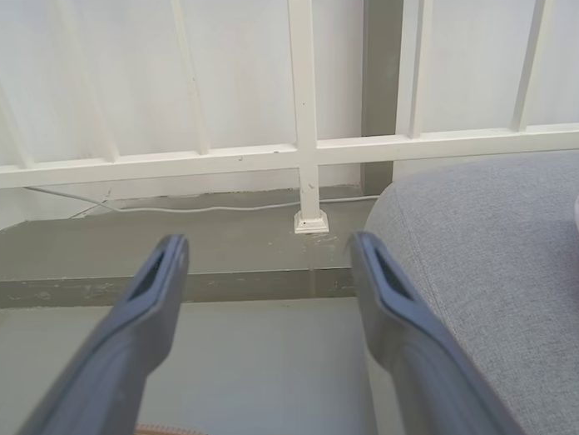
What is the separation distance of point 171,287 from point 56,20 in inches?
40.43

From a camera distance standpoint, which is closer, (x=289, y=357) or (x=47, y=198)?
(x=289, y=357)

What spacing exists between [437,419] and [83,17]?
3.477 ft

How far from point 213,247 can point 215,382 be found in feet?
0.913

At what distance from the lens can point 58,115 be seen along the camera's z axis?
0.974 metres

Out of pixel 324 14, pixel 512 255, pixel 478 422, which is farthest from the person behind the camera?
pixel 324 14

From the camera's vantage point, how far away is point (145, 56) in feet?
3.029

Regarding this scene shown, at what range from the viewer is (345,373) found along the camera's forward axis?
25.84 inches

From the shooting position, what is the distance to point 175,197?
104.2 centimetres

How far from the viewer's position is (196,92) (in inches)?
28.99

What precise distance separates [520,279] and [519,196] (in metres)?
0.120

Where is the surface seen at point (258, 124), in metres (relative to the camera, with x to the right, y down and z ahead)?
(-0.076, -0.231, 1.014)

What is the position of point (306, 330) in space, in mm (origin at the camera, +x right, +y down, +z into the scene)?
(31, 201, 734)

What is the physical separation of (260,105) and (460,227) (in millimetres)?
693

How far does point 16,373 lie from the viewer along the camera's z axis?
26.95 inches

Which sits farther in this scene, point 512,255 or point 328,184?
point 328,184

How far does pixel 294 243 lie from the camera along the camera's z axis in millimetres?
837

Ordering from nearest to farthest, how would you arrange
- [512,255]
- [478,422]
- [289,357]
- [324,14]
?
[478,422] < [512,255] < [289,357] < [324,14]

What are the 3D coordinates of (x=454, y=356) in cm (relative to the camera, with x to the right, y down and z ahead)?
(2.9, 2.4, 7.4)

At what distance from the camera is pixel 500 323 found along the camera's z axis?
0.301m

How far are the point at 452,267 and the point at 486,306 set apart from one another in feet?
0.167

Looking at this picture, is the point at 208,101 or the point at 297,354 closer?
the point at 297,354

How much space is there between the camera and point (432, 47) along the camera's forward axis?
0.888 m
